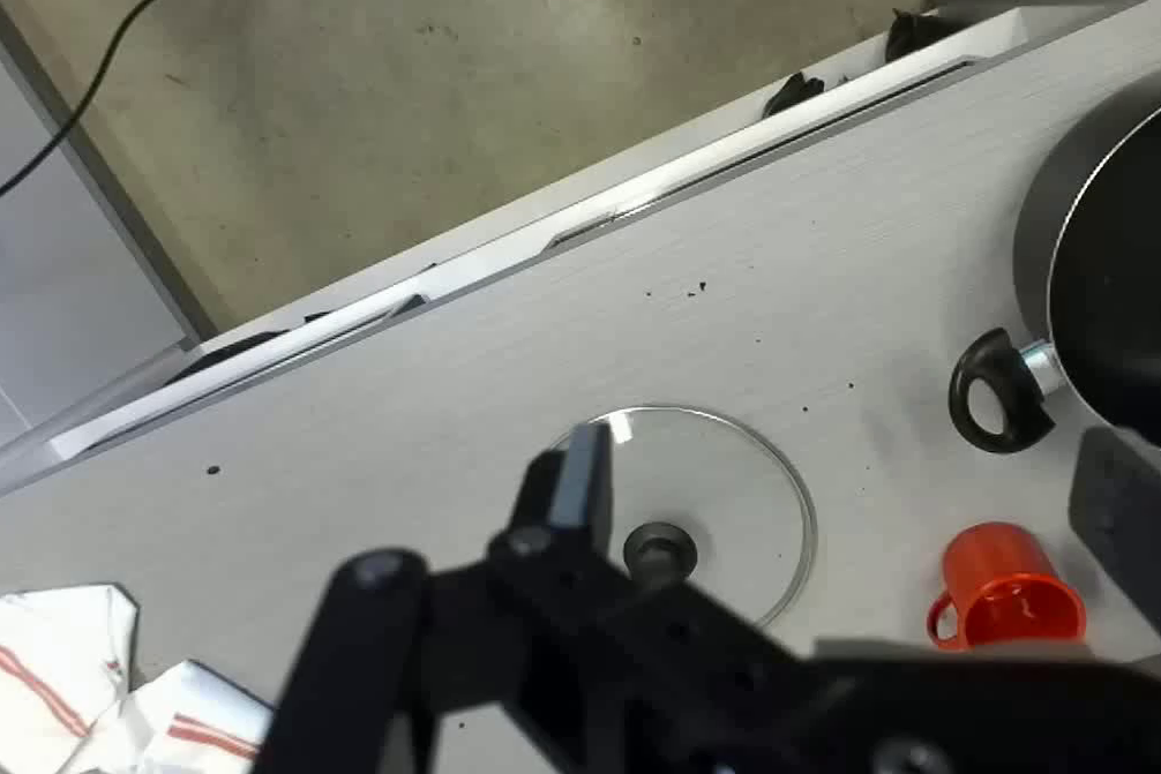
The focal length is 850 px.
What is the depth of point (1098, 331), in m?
0.616
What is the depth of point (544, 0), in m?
1.462
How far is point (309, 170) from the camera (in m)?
1.607
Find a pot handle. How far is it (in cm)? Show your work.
Position in the image: (989, 362)
Edges: (953, 421), (1031, 375)
Size in the image = √((1031 - 953)² + (421 - 375)²) = 91 px
Actual size ≈ 5.7 cm
Distance from the camera = focal length · actual size / size in the image = 850 · 5.7 / 91 = 53.2 cm
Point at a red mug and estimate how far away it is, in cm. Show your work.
Position in the image: (1010, 596)
Edges: (997, 523), (1007, 639)
Size in the image = √((1007 - 997)² + (639 - 523)²) = 116 px
Actual size ≈ 9.1 cm
Distance from the camera = focal length · actual size / size in the image = 850 · 9.1 / 116 = 66.7 cm
